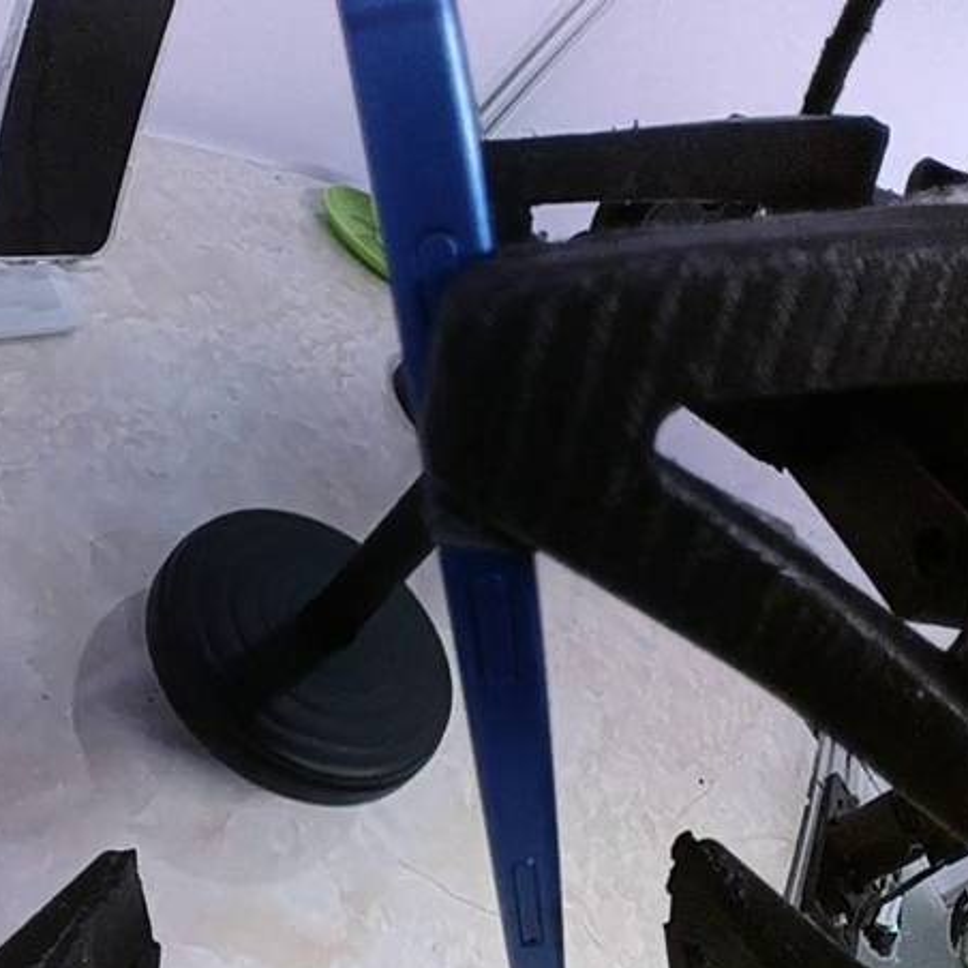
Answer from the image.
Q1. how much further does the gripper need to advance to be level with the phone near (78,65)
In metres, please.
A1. 0.239m

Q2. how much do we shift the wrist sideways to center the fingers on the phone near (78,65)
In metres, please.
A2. Left 0.129m

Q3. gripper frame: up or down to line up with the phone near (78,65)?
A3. Up

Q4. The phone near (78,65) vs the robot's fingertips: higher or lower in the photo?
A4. Higher

